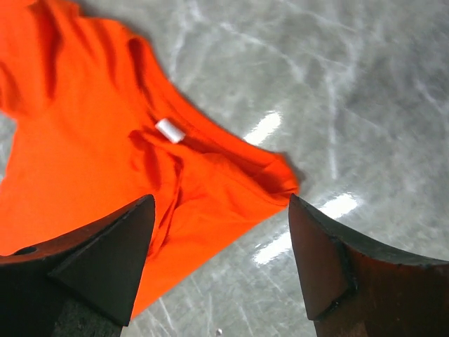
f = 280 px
The white label seen at (169,130), left of the hand or right of it?
=> left
How deep is the white label seen at (169,130) relative to the fingertips, in the gripper's pointing direction in millimetres?
=> 111 mm
